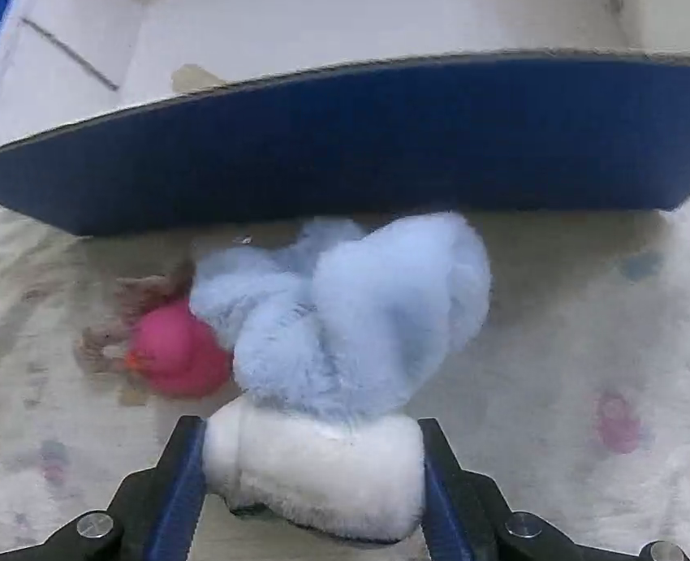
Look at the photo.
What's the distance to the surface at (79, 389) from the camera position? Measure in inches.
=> around 9.3 in
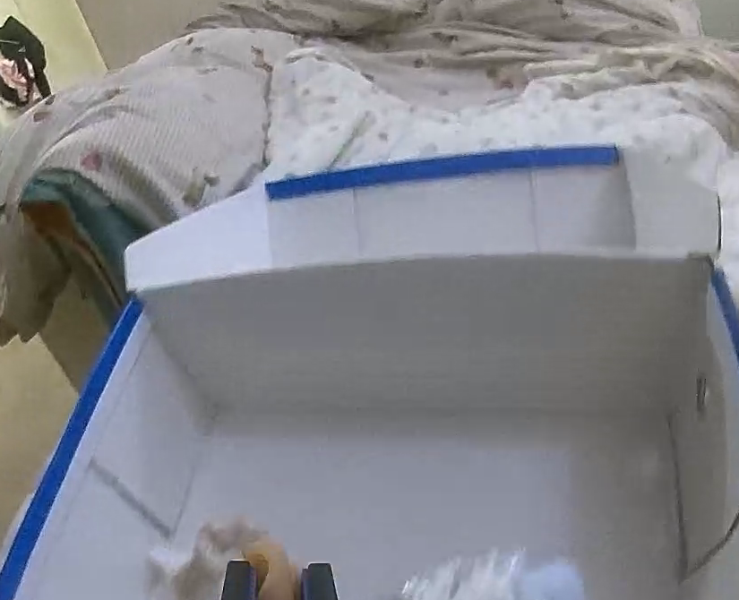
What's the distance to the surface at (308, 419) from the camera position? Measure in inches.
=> around 14.6 in
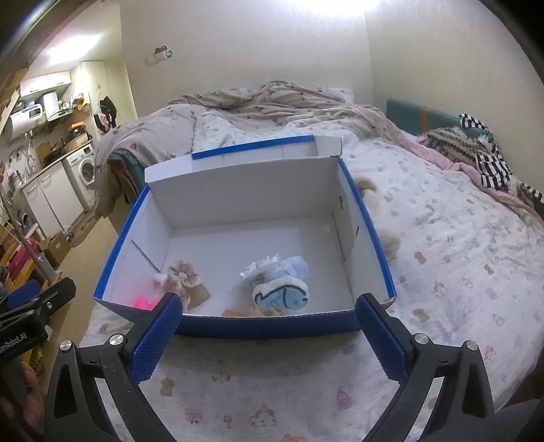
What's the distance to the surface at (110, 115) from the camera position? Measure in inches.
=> around 81.3 in
